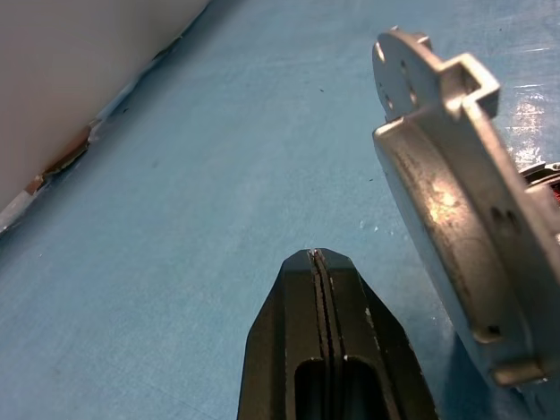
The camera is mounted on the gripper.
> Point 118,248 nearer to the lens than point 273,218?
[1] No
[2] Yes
1
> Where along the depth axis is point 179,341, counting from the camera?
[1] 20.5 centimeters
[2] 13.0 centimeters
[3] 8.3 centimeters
1
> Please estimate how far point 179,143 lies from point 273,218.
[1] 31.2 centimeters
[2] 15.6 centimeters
2
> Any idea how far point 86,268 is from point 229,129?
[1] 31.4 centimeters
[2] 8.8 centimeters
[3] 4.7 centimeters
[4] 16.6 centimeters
4
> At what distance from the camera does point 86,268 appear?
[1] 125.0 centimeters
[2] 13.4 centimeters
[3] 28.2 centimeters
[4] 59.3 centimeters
3
